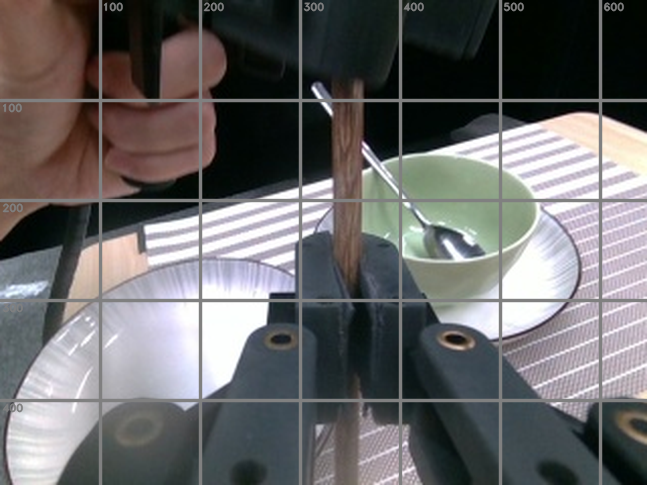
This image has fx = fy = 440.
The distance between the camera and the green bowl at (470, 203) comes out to 13.0 inches.
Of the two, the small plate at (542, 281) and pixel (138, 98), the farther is the small plate at (542, 281).
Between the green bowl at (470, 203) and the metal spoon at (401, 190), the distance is 2.0 inches.
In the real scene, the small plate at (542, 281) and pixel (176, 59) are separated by 10.7 inches, point to point.
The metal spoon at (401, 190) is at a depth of 12.9 inches.
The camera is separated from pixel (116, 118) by 6.5 inches.
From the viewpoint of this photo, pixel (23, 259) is 58.4 inches away.
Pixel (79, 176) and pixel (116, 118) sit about 1.6 inches from each other.
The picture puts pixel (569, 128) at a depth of 20.1 inches.
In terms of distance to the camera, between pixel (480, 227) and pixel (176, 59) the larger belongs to pixel (480, 227).
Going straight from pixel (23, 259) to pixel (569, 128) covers 65.4 inches.
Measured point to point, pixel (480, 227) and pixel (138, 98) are 10.0 inches apart.
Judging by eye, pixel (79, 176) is 7.4 inches from the camera.
